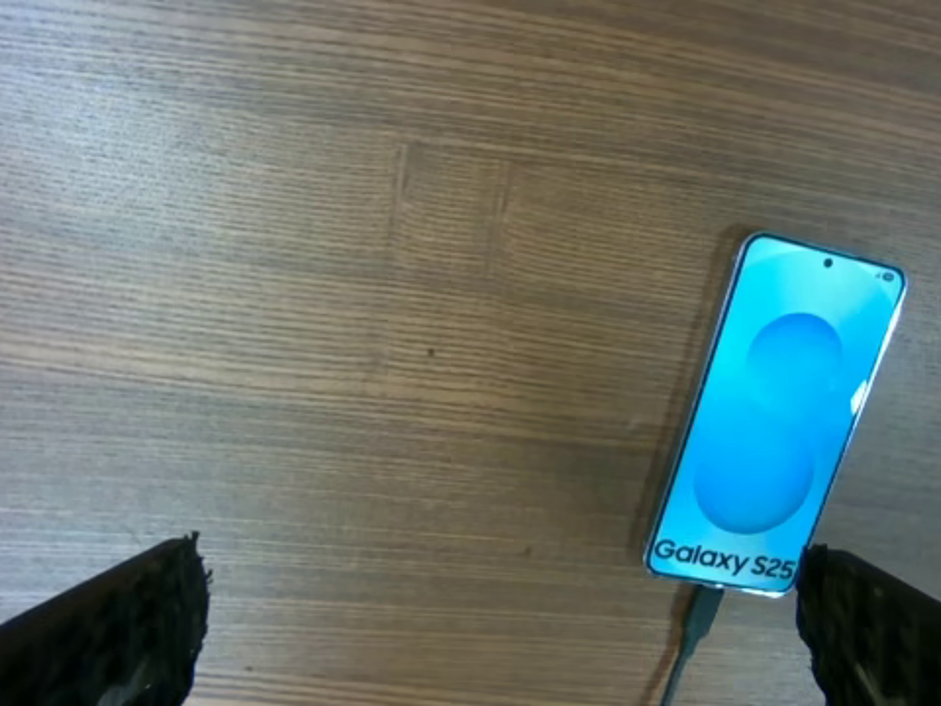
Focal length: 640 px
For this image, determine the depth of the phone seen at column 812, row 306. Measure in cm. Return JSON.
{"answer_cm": 24.4}
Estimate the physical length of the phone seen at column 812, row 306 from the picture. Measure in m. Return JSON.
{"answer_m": 0.144}
